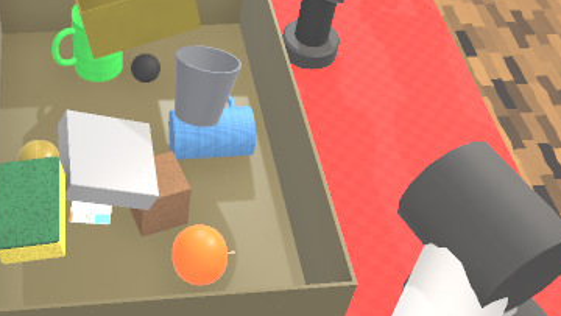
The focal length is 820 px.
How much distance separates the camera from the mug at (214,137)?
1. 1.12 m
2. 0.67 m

1

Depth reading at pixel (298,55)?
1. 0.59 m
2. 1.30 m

2

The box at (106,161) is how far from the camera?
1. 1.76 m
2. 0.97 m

2

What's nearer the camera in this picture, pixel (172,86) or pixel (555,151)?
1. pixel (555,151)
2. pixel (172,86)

2

